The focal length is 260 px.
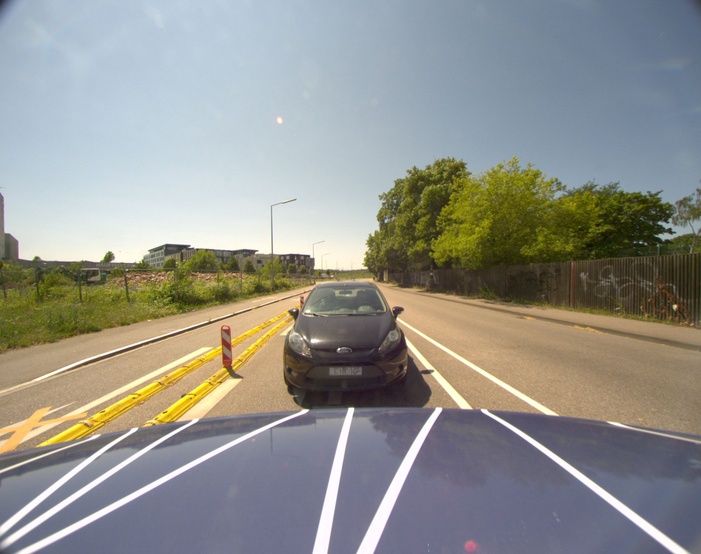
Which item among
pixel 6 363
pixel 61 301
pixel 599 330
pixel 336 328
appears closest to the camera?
pixel 336 328

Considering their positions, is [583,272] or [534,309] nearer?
[583,272]

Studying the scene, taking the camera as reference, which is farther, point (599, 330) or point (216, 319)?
point (216, 319)

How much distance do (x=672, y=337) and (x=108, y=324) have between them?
15.9 meters

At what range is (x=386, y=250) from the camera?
32.2m

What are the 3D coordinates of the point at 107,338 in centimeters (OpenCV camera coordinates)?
(-680, 172, 727)

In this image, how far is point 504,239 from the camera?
1626 cm

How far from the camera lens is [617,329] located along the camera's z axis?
25.3 feet

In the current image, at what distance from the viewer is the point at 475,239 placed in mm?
13465

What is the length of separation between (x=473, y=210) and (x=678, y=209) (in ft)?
218

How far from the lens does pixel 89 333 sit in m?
7.34

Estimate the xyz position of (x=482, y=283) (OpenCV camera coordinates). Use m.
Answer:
(8.84, 0.42, 17.29)

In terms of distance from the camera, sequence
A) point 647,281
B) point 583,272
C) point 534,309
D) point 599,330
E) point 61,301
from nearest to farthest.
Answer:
point 599,330, point 647,281, point 583,272, point 534,309, point 61,301

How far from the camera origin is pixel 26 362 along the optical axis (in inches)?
209

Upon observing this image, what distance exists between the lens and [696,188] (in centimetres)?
4709

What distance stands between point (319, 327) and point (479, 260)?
44.7 ft

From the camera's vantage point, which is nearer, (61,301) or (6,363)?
(6,363)

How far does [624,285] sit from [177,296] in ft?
57.9

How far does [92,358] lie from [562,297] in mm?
15917

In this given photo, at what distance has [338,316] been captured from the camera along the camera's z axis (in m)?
5.30

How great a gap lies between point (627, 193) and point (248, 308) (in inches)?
2513

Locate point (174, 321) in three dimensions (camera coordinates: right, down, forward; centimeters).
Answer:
(-678, 171, 1002)

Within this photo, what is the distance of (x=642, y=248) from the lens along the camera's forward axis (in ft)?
141
